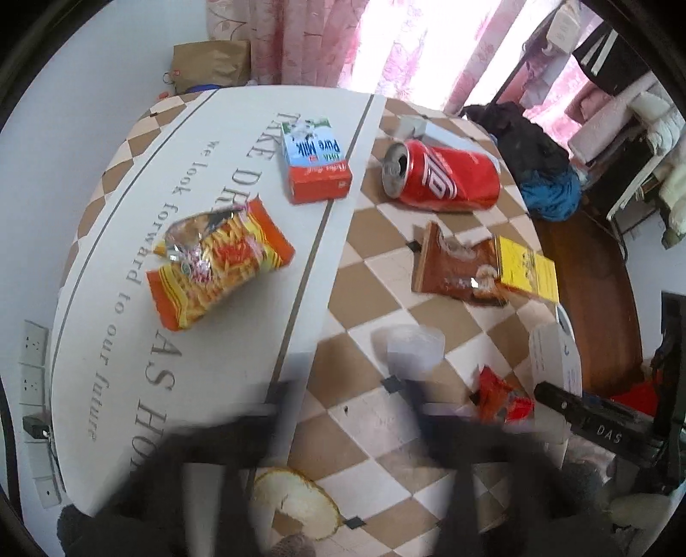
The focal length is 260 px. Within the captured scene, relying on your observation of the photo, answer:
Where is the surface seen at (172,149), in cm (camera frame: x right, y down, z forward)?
(-19.5, -16.0, 21.7)

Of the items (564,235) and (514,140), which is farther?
(564,235)

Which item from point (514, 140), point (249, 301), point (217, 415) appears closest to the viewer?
point (217, 415)

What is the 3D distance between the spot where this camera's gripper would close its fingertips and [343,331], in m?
0.058

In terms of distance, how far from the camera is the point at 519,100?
0.665 metres

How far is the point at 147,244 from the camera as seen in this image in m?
0.180

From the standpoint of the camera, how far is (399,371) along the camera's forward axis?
18.6 cm

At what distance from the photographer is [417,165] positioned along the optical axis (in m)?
0.188

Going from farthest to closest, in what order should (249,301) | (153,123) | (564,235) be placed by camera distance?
(564,235) > (153,123) > (249,301)

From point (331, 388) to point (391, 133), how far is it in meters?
0.286

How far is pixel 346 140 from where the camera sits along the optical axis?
256 mm

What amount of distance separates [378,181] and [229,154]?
0.512 feet

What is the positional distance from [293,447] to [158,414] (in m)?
0.103

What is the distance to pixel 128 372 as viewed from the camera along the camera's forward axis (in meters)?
0.145

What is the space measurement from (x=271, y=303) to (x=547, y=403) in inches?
9.28

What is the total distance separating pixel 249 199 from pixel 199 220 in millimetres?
54

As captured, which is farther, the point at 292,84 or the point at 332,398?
the point at 292,84

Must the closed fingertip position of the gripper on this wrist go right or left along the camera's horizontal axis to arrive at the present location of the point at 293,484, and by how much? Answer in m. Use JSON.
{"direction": "left", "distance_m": 0.032}

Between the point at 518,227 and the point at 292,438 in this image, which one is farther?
the point at 518,227

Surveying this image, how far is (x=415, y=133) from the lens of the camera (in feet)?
0.797

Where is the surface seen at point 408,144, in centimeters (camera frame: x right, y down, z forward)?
(5.4, -12.4, 19.2)

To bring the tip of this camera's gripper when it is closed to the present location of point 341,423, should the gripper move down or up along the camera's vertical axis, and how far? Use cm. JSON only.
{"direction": "down", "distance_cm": 5.7}

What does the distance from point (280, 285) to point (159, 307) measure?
9.2cm

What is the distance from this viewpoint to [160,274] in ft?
0.515

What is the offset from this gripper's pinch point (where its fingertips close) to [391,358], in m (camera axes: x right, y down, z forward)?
(0.035, 0.015, 0.058)

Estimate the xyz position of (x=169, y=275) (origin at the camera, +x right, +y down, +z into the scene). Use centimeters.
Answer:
(-12.5, -1.1, 15.7)

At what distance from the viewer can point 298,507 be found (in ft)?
0.413
